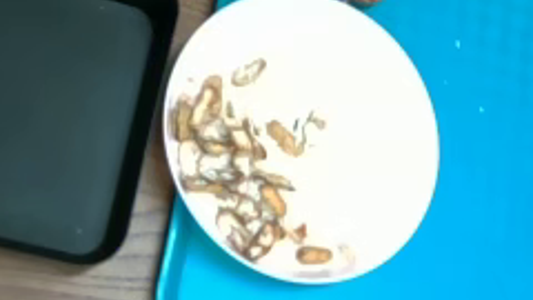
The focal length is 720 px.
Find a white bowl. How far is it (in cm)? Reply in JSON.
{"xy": [343, 74], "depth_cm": 47.6}
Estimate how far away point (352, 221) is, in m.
0.458
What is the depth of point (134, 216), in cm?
44.7
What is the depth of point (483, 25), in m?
0.524
